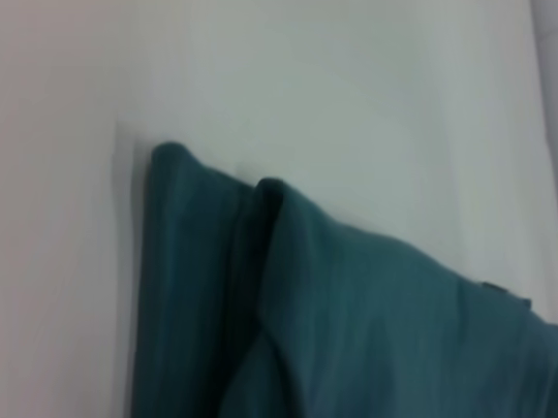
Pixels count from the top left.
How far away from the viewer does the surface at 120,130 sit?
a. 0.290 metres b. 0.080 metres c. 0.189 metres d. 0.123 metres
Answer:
c. 0.189 metres
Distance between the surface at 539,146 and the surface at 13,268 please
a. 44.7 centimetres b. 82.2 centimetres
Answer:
b. 82.2 centimetres
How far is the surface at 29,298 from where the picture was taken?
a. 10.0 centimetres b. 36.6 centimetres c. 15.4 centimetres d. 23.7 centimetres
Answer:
c. 15.4 centimetres
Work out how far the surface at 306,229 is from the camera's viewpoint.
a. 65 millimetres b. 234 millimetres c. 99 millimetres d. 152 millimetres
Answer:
b. 234 millimetres
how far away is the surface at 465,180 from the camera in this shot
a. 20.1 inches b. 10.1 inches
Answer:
a. 20.1 inches
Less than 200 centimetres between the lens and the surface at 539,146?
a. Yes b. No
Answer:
a. Yes
